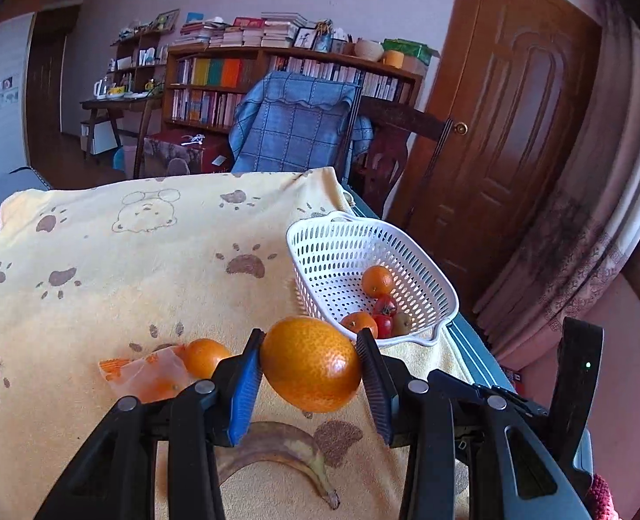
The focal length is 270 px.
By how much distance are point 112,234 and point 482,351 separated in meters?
0.534

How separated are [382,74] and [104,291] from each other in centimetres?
130.0

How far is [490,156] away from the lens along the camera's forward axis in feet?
3.693

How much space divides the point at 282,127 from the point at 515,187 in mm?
1229

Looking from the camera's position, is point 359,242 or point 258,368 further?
point 359,242

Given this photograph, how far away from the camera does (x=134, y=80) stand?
4.949 ft

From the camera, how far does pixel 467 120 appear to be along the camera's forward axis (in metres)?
1.090

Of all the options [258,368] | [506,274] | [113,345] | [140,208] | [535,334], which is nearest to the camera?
[258,368]

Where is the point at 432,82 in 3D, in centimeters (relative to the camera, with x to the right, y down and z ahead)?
(57.5, -89.5, 106.4)

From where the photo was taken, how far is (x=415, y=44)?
0.851m

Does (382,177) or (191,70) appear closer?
(382,177)

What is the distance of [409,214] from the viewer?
3.630 feet

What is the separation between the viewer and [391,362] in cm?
8.9

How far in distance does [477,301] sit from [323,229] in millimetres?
1481

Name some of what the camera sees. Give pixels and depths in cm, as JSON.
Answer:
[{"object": "yellow towel", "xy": [138, 284], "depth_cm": 24.5}, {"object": "orange", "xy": [312, 363], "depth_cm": 9.5}]

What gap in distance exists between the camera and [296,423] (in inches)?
7.67

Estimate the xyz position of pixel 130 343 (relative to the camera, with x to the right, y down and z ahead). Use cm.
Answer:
(-17.6, 7.7, 19.8)

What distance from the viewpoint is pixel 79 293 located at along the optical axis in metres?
0.205
